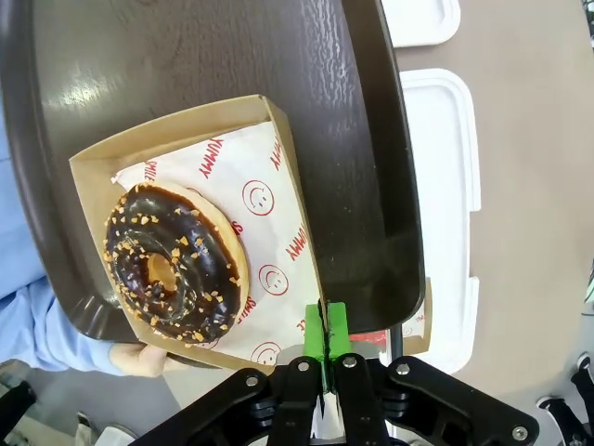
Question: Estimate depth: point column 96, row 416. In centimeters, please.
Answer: 224.1

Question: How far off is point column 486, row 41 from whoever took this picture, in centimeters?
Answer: 33.3

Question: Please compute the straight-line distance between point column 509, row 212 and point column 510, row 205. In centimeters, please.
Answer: 1.0

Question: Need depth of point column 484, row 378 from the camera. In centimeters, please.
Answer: 50.4

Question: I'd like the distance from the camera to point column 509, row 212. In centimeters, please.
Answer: 40.4

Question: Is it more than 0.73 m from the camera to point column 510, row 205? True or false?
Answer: False.

